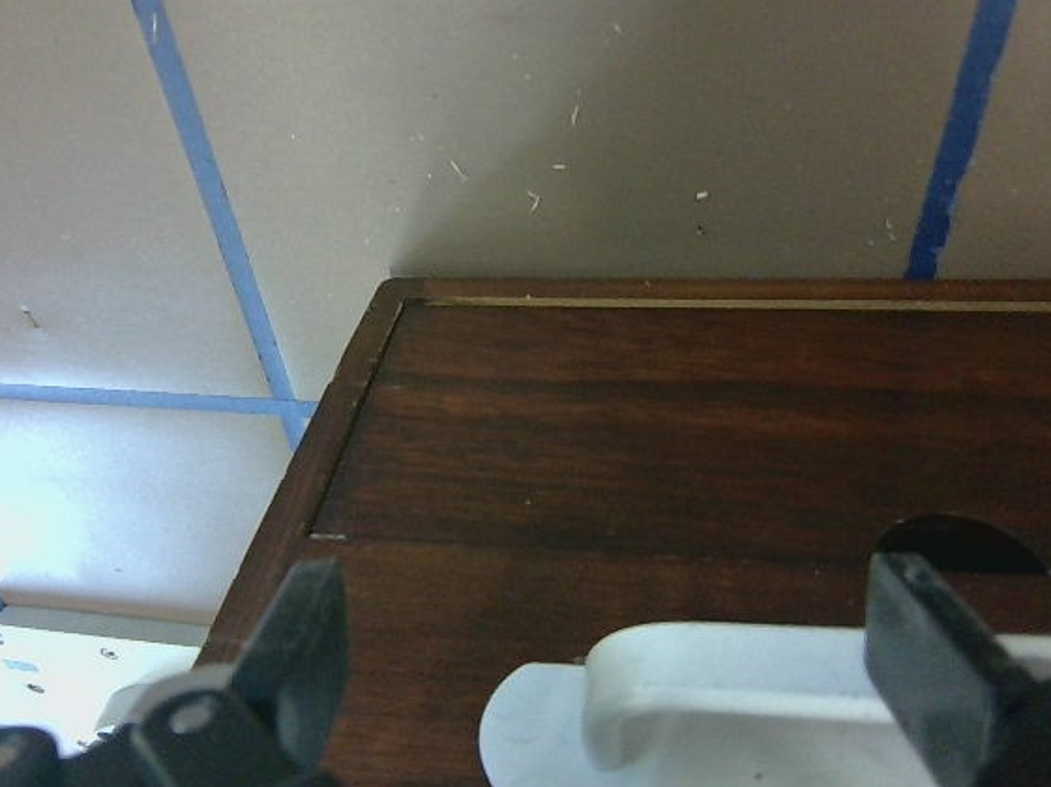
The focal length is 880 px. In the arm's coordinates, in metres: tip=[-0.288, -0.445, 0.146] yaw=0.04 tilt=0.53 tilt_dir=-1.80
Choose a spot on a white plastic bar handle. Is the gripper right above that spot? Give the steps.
White plastic bar handle: at (754, 669)
Spot straight below the gripper: (659, 163)
Offset right in the image ~ 0.028 m
Offset up in the image ~ -0.021 m
Image right, in the arm's axes = (cos(yaw), sin(yaw)) = (cos(0.04), sin(0.04)) = (0.999, 0.040)
Image up, in the arm's axes = (-sin(yaw), cos(yaw)) = (-0.040, 0.999)
Move = offset right * image right + offset up * image up = 0.028 * (0.999, 0.040) + (-0.021) * (-0.040, 0.999) = (0.029, -0.020) m
Goal = tip + move = (-0.288, -0.445) + (0.029, -0.020) = (-0.259, -0.465) m
Length of the move = sqrt(0.029**2 + (-0.020)**2) = 0.035 m
Lined up (within 0.02 m)? 0.035 >= 0.02, so no
